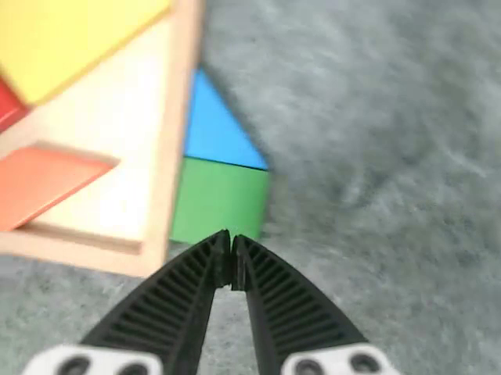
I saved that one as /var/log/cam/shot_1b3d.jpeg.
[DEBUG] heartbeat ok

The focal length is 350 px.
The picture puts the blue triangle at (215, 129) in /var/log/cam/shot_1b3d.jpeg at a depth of 141 millimeters.
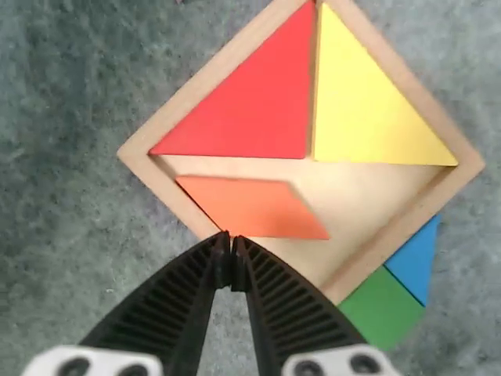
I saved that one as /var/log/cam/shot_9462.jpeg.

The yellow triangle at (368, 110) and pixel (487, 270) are 108 millimeters apart.
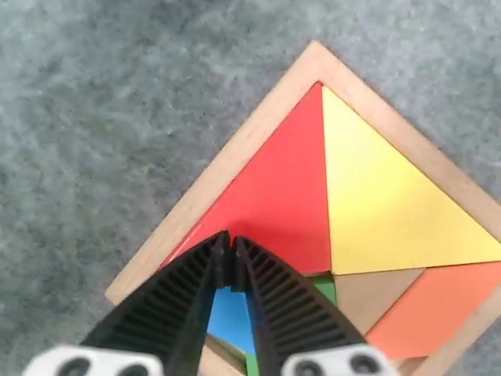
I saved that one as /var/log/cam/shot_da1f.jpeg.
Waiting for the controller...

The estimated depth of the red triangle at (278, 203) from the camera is 130 millimeters.
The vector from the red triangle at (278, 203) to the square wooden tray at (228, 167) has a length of 23 millimeters.
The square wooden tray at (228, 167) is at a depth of 128 millimeters.
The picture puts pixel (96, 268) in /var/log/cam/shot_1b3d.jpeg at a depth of 146 millimeters.
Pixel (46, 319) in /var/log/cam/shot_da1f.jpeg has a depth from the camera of 141 millimeters.
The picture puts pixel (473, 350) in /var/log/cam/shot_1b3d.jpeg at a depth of 164 millimeters.
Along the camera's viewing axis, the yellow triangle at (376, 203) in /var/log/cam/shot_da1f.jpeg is 129 millimeters out.
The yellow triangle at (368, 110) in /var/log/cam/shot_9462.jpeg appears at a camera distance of 159 millimeters.
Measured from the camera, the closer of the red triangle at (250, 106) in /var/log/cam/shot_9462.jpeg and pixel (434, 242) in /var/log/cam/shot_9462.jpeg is the red triangle at (250, 106) in /var/log/cam/shot_9462.jpeg.
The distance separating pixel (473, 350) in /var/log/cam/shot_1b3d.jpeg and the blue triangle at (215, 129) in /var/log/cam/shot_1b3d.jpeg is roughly 155 millimeters.
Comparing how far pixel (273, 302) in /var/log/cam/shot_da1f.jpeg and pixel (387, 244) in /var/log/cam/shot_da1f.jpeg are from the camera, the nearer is pixel (273, 302) in /var/log/cam/shot_da1f.jpeg.
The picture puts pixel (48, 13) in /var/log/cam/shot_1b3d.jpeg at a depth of 132 millimeters.
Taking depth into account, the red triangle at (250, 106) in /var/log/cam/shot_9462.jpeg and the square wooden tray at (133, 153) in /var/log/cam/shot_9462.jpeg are 55 millimeters apart.
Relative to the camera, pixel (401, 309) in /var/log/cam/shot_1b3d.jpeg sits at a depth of 161 millimeters.
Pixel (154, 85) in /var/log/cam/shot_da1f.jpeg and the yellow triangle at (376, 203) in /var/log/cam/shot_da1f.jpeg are 93 millimeters apart.
